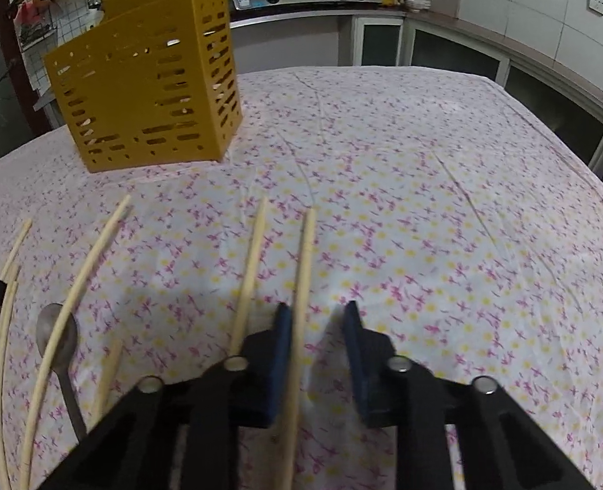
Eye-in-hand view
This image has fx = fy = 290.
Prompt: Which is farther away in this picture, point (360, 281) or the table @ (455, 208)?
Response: table @ (455, 208)

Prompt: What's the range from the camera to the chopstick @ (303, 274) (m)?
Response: 0.143

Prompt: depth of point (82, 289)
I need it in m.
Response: 0.141

